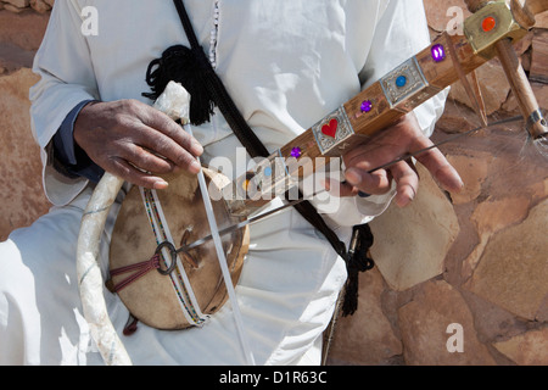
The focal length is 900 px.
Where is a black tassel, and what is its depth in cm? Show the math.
Location: (357, 266)
Edge pixels: (347, 316), (365, 224)
Apparent span = sqrt((365 - 347)**2 + (316 - 224)**2) = 94 px
Physical span ~ 13.2 cm
Depth = focal length * physical span / apparent span = 900 * 13.2 / 94 = 126.4 cm
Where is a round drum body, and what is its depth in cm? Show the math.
Location: (183, 230)
Edge pixels: (151, 326), (205, 168)
Apparent span = sqrt((205 - 151)**2 + (326 - 168)**2) = 167 px
Physical span ~ 20.7 cm
Depth = focal length * physical span / apparent span = 900 * 20.7 / 167 = 111.6 cm
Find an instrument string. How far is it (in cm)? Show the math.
Location: (318, 193)
Edge pixels: (175, 251), (519, 116)
Apparent span = sqrt((519 - 175)**2 + (251 - 116)**2) = 370 px
Physical span ~ 45.0 cm
Depth = focal length * physical span / apparent span = 900 * 45.0 / 370 = 109.5 cm
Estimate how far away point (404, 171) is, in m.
1.031
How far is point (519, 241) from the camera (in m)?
1.233
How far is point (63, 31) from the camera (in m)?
1.211
